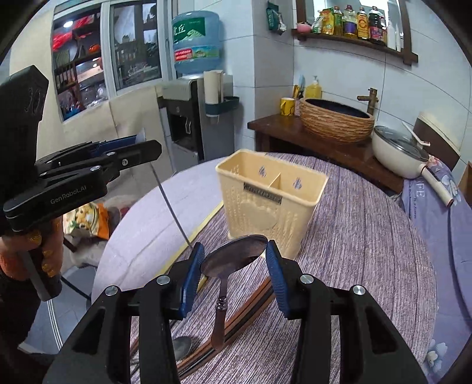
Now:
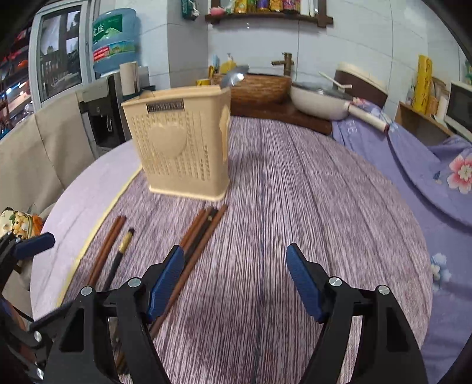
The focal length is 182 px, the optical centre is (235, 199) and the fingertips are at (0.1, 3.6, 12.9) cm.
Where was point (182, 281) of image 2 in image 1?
[240, 330]
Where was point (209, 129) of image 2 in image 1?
[298, 225]
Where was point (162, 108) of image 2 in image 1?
[259, 193]
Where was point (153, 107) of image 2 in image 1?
[250, 188]
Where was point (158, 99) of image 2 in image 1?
[257, 186]
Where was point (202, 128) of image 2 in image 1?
[292, 224]
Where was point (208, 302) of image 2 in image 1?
[254, 348]
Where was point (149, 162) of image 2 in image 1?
[233, 219]
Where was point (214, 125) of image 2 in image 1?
[304, 225]
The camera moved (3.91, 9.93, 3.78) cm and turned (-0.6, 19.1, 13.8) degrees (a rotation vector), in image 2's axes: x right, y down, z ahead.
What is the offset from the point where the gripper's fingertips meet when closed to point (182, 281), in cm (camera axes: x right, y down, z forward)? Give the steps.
Same point in image 1: (240, 330)
Lens distortion: too large to triangulate
Depth ≈ 17.4 cm
Right of the camera ≈ -5.7 cm
Down from the camera ≈ 8.8 cm
Offset = (right, down, depth) - fingertips = (-5.7, 8.8, 17.4) - (0.1, 3.6, 12.9) = (-5.8, 5.2, 4.5) cm
Would closing now pinch that exact spot? no
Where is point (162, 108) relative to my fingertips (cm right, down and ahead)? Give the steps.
Same point in image 1: (259, 193)
Lens distortion: too large to triangulate
Depth ≈ 18.2 cm
Right of the camera ≈ -8.6 cm
Down from the camera ≈ -10.6 cm
Offset = (right, down, depth) - fingertips = (-8.6, -10.6, 18.2) - (0.1, 3.6, 12.9) = (-8.7, -14.2, 5.3) cm
Would closing now pinch that exact spot? no
